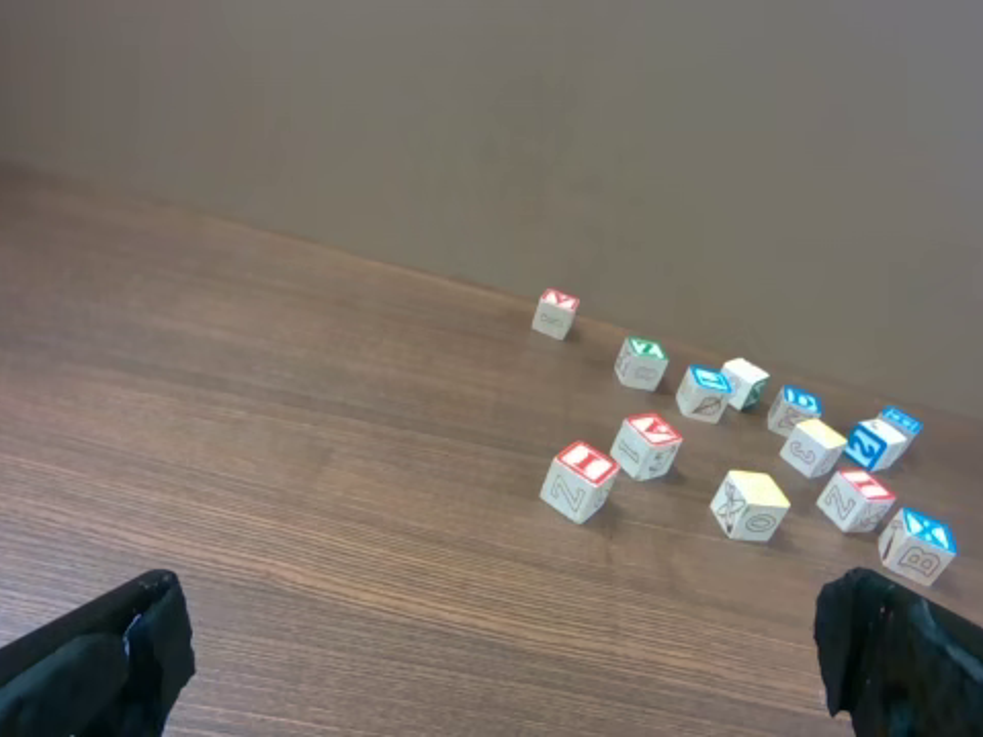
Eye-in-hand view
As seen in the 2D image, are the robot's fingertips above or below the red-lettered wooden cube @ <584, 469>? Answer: below
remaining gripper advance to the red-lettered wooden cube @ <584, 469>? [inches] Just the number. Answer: 9.5
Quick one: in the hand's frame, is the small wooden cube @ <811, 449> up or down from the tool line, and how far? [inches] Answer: down 7.6
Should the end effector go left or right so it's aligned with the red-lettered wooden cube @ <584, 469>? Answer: right
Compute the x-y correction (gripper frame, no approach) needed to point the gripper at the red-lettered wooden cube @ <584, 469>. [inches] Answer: right 1.5, then down 5.6
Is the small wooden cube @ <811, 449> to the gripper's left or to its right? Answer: right
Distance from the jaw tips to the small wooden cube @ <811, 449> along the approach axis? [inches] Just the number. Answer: 13.4
